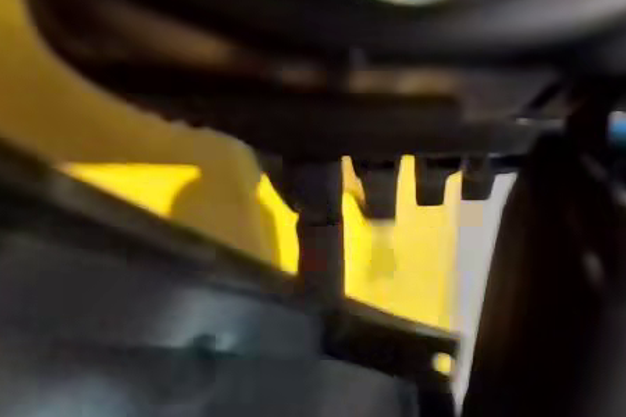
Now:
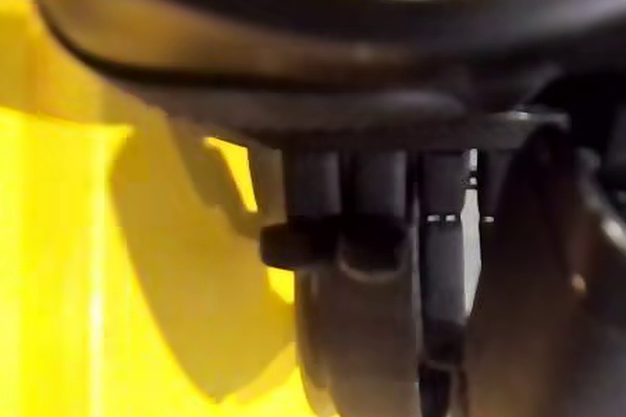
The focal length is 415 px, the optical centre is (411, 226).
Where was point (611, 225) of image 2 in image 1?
moved
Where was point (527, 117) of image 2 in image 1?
on the gripper
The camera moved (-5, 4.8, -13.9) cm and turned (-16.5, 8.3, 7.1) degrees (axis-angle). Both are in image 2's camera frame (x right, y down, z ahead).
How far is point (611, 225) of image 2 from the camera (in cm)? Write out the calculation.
In image 1: it moved, so can't triangulate
Estimated depth ≈ 4.4 cm
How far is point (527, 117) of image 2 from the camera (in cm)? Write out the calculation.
In image 1: it moves with the camera, so can't triangulate
Estimated depth ≈ 6.2 cm
